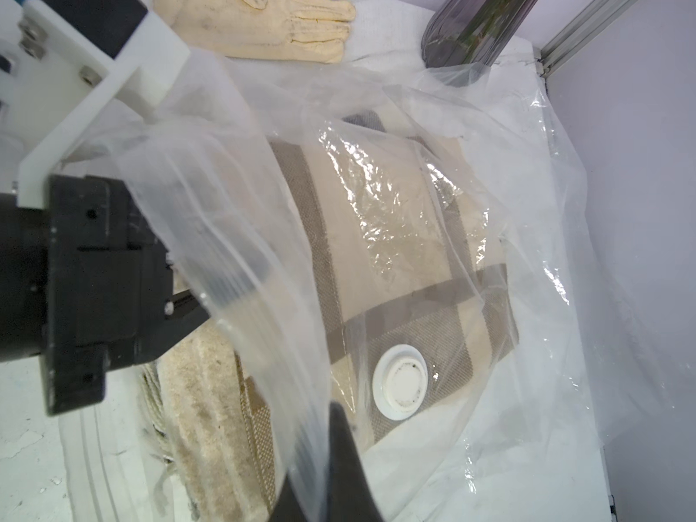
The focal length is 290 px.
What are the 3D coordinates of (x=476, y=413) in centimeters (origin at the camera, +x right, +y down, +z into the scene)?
(14.8, 16.6, 36.0)

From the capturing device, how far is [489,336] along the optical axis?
0.347m

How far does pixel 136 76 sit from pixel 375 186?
0.196 metres

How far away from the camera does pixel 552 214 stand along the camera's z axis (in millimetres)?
480

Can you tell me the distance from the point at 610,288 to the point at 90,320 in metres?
0.628

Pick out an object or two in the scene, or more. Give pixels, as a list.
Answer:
- round white valve cap [400,381]

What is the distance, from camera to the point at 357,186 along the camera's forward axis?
0.873 feet

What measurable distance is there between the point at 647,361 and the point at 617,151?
297 mm

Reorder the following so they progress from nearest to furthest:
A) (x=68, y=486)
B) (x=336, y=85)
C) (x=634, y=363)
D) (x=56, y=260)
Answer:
1. (x=56, y=260)
2. (x=68, y=486)
3. (x=336, y=85)
4. (x=634, y=363)

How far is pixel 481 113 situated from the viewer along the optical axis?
0.461 m

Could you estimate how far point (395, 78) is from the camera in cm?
41.6

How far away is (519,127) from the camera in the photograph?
0.483 metres

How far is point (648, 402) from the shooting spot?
1.470 ft

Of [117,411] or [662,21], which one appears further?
[662,21]

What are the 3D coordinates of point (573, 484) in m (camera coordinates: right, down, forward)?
(0.274, 0.255, 0.387)

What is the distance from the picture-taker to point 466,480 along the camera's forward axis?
337mm

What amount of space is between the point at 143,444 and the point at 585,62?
0.808 m

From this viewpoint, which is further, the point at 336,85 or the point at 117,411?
the point at 336,85
